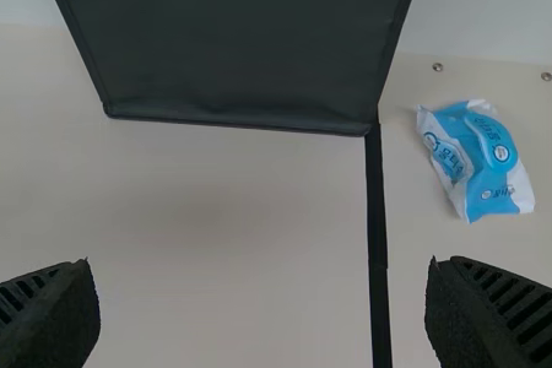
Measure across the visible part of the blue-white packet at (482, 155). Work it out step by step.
True size ≈ 8.2 cm
Opposite edges: (438, 175), (513, 142)
Size in the image = √((513 − 438)² + (175 − 142)²) = 82 px
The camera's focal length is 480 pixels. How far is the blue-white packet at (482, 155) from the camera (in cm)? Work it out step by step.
Distance from the camera = focal length × true size ÷ size in the image = 480 × 8.2 ÷ 82 = 48.0 cm
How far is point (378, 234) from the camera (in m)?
0.49
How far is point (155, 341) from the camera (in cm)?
42.3
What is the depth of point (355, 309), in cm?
45.0
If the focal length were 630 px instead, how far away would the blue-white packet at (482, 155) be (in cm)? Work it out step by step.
Distance from the camera = focal length × true size ÷ size in the image = 630 × 8.2 ÷ 82 = 63.0 cm
